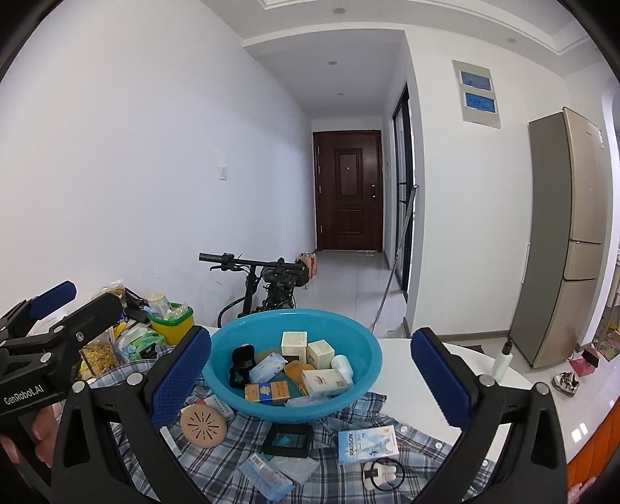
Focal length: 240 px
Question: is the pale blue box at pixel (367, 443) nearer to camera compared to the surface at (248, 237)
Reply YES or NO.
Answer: YES.

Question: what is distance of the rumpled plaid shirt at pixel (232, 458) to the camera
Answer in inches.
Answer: Approx. 10.6 inches.

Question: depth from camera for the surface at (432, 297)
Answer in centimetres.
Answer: Approx. 155.2 centimetres.

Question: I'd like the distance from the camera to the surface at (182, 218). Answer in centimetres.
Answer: Approx. 105.1 centimetres.

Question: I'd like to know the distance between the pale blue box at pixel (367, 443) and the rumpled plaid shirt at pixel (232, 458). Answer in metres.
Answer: Approx. 0.216 metres.

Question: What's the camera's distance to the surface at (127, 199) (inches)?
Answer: Approx. 27.7 inches.

